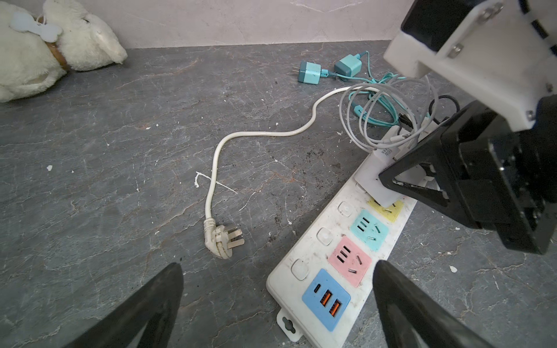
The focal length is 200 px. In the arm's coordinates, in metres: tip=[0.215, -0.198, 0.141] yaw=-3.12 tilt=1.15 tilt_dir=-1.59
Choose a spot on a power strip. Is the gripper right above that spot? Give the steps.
Power strip: pixel (307, 250)
Going straight down, the gripper lands at: (267, 307)
Error right in the image: about 0.039 m
Error up in the image: about 0.042 m
Image right, in the arm's axes = (cos(yaw), sin(yaw)) = (cos(-3.12), sin(-3.12)) = (-1.000, -0.022)
Image up, in the arm's axes = (-sin(yaw), cos(yaw)) = (0.022, -1.000)
Move = error right * image right + error up * image up = 0.039 * (-1.000, -0.022) + 0.042 * (0.022, -1.000) = (-0.038, -0.043) m
Target = tip + move = (0.215, -0.198) + (-0.038, -0.043) = (0.177, -0.241) m
Distance to move = sqrt((-0.038)^2 + (-0.043)^2) = 0.057 m
Lined up (within 0.02 m)? 0.057 >= 0.02, so no
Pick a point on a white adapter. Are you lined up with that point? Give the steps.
White adapter: pixel (369, 175)
Going straight down, the gripper lands at: (267, 307)
Error right in the image: about 0.108 m
Error up in the image: about 0.108 m
Image right, in the arm's axes = (cos(yaw), sin(yaw)) = (cos(-3.12), sin(-3.12)) = (-1.000, -0.022)
Image up, in the arm's axes = (-sin(yaw), cos(yaw)) = (0.022, -1.000)
Move = error right * image right + error up * image up = 0.108 * (-1.000, -0.022) + 0.108 * (0.022, -1.000) = (-0.106, -0.110) m
Target = tip + move = (0.215, -0.198) + (-0.106, -0.110) = (0.109, -0.308) m
Distance to move = sqrt((-0.106)^2 + (-0.110)^2) = 0.153 m
Lined up (within 0.02 m)? 0.153 >= 0.02, so no
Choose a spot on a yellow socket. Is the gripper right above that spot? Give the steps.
Yellow socket: pixel (394, 211)
Going straight down, the gripper lands at: (267, 307)
Error right in the image: about 0.147 m
Error up in the image: about 0.084 m
Image right, in the arm's axes = (cos(yaw), sin(yaw)) = (cos(-3.12), sin(-3.12)) = (-1.000, -0.022)
Image up, in the arm's axes = (-sin(yaw), cos(yaw)) = (0.022, -1.000)
Move = error right * image right + error up * image up = 0.147 * (-1.000, -0.022) + 0.084 * (0.022, -1.000) = (-0.145, -0.087) m
Target = tip + move = (0.215, -0.198) + (-0.145, -0.087) = (0.070, -0.285) m
Distance to move = sqrt((-0.145)^2 + (-0.087)^2) = 0.169 m
Lined up (within 0.02 m)? 0.169 >= 0.02, so no
